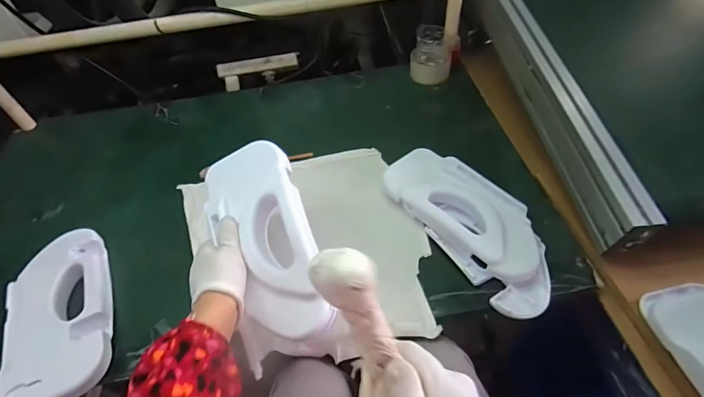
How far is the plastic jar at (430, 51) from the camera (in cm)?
80.6
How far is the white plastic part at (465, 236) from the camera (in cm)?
56.1
